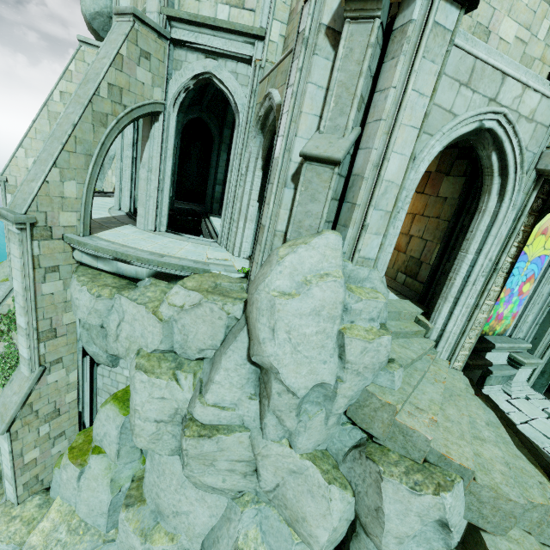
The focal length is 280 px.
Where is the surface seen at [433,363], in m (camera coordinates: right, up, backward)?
(4.26, -2.39, -7.39)

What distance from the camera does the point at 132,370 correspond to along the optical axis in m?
6.71

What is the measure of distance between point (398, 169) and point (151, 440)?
27.8ft

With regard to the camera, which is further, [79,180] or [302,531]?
[79,180]

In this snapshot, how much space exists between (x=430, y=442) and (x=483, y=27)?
25.4 feet

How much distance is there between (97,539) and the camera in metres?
8.89

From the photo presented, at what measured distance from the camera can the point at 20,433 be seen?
29.1 feet

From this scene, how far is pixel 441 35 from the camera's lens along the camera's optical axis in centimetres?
439

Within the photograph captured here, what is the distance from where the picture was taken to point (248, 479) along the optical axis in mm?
6840

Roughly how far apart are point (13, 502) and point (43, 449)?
6.66 ft

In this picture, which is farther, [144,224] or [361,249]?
[144,224]

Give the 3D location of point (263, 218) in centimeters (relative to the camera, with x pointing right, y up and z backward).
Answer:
(-28, 135, -659)

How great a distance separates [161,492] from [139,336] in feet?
15.4

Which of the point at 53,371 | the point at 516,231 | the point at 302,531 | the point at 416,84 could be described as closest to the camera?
the point at 416,84

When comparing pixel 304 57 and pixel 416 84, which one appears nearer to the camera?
pixel 416 84

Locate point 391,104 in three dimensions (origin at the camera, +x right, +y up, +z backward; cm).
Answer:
(199, 291, -470)

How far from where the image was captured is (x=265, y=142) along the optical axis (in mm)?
8656

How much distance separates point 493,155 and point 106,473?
13764 millimetres

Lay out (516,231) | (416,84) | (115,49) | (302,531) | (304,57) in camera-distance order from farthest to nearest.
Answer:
1. (115,49)
2. (516,231)
3. (302,531)
4. (304,57)
5. (416,84)

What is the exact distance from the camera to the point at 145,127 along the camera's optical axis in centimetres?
973

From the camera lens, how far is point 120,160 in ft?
41.1

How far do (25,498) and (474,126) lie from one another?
17338 millimetres

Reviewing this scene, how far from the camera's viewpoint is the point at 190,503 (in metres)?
7.55
